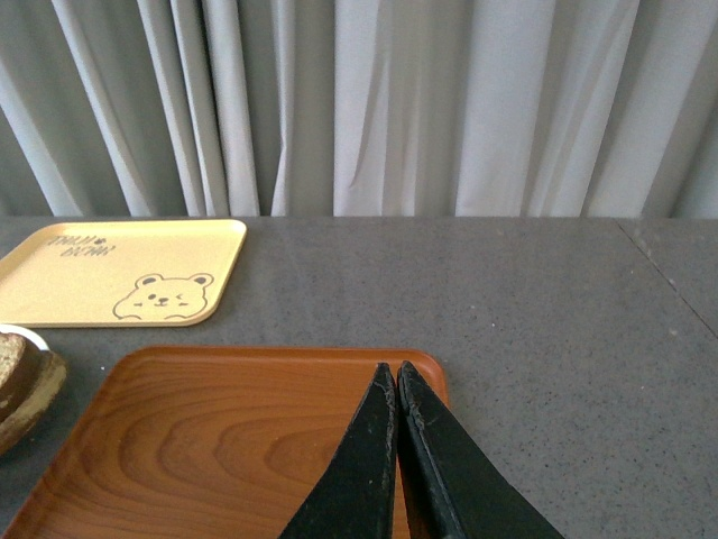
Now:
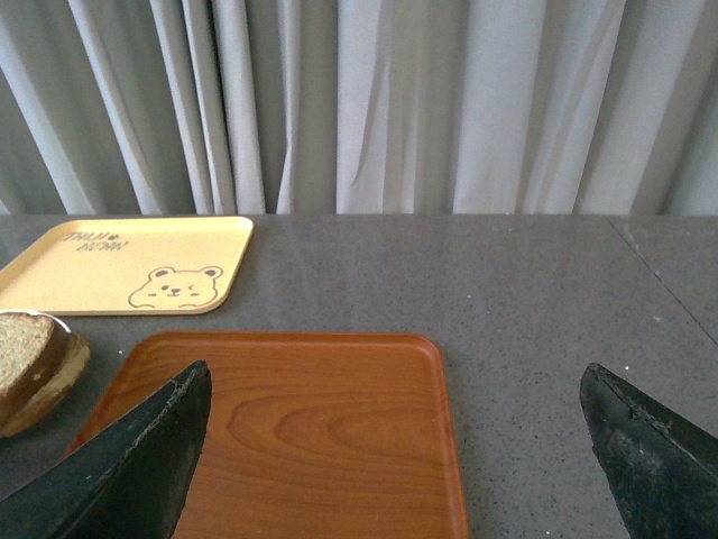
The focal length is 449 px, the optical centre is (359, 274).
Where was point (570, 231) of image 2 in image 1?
[578, 236]
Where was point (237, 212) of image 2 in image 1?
[230, 214]
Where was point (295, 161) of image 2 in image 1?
[290, 161]
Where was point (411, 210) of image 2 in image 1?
[411, 213]
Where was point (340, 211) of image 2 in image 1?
[337, 214]
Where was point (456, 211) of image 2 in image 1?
[458, 214]
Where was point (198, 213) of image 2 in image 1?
[189, 215]
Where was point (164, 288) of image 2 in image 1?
[151, 297]
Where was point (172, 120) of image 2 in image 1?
[161, 119]
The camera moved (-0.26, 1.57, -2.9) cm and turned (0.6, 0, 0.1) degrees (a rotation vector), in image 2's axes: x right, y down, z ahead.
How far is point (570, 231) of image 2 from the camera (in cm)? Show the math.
Match in image 1: (578, 236)
Lens distortion: small
With the camera's turn undone = (578, 236) rotated by (-0.6, 0, -0.1) degrees = (578, 240)
Shift in y = 240 - 231 = 9 px, too small to triangulate
Depth by eye ≈ 65.5 cm
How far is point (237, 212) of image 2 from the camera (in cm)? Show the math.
Match in image 1: (230, 214)
Lens distortion: small
With the camera's turn undone = (230, 214) rotated by (-0.6, 0, -0.1) degrees = (230, 219)
Shift in x = 230 - 237 = -7 px, too small to triangulate
Depth by eye ≈ 72.5 cm
